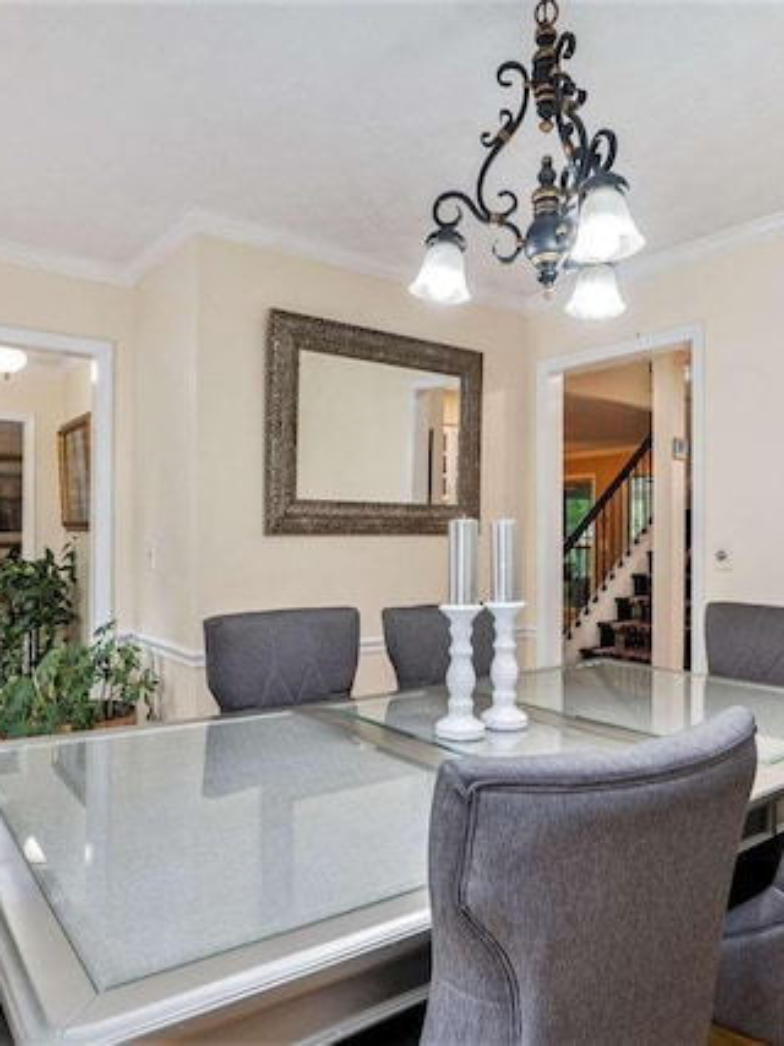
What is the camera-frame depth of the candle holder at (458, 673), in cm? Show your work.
Opposite edges: (460, 604), (460, 742)
Real span across the line of sight ≈ 31.3 cm
Span in the image = 742 - 604 = 138 px
Focal length ≈ 760 px
Depth = focal length · real span / span in the image = 760 · 31.3 / 138 = 172.4 cm
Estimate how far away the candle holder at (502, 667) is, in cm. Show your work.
Opposite edges: (505, 601), (505, 732)
Real span across the line of sight ≈ 30.6 cm
Span in the image = 732 - 601 = 131 px
Depth = focal length · real span / span in the image = 760 · 30.6 / 131 = 177.5 cm
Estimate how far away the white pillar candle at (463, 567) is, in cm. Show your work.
Opposite edges: (463, 516), (462, 606)
Real span across the line of sight ≈ 19.4 cm
Span in the image = √((463 - 462)² + (606 - 516)²) = 90 px
Depth = focal length · real span / span in the image = 760 · 19.4 / 90 = 163.8 cm
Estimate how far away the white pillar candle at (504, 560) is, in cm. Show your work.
Opposite edges: (504, 518), (505, 603)
Real span across the line of sight ≈ 19.2 cm
Span in the image = √((505 - 504)² + (603 - 518)²) = 85 px
Depth = focal length · real span / span in the image = 760 · 19.2 / 85 = 171.7 cm
